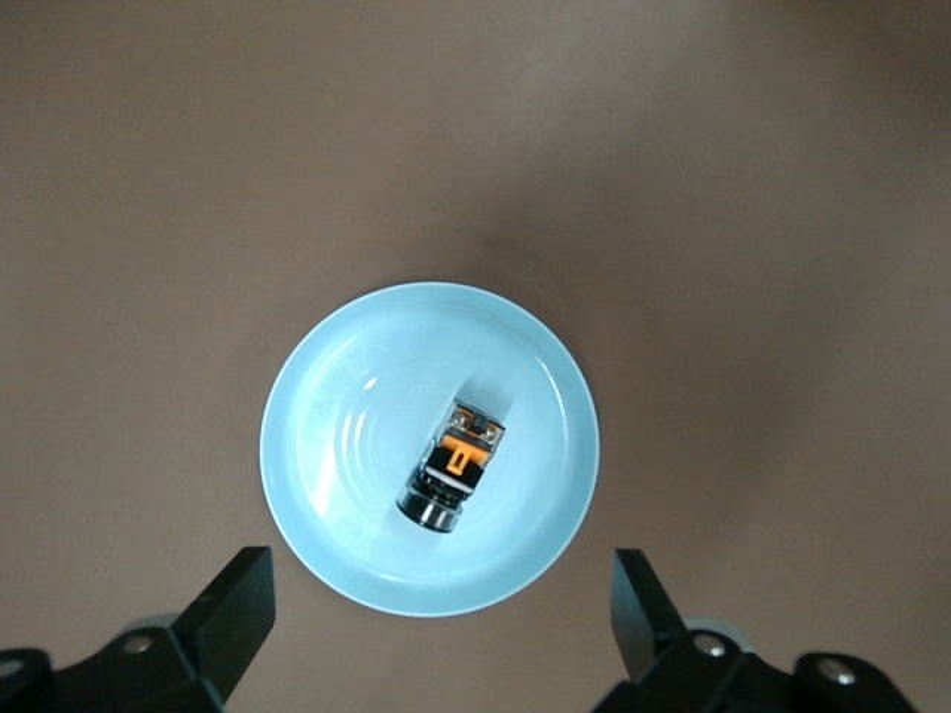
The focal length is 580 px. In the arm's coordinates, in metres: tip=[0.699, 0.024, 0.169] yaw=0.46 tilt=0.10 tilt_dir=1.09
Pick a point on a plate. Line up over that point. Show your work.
Plate: pixel (329, 446)
Going straight down, the gripper lands at: (440, 476)
Offset right in the picture ≈ -0.061 m
Offset up in the picture ≈ 0.012 m
Picture right, in the arm's axes = (cos(yaw), sin(yaw)) = (cos(0.46), sin(0.46)) = (0.896, 0.444)
Picture up, in the arm's axes = (-sin(yaw), cos(yaw)) = (-0.444, 0.896)
Move = offset right × picture right + offset up × picture up = -0.061 × (0.896, 0.444) + 0.012 × (-0.444, 0.896) = (-0.060, -0.016) m
Target = tip + move = (0.699, 0.024) + (-0.060, -0.016) = (0.639, 0.008) m
Length of the move = √((-0.060)² + (-0.016)²) = 0.062 m
Lined up before moving (within 0.02 m)? 0.062 ≥ 0.02, so no
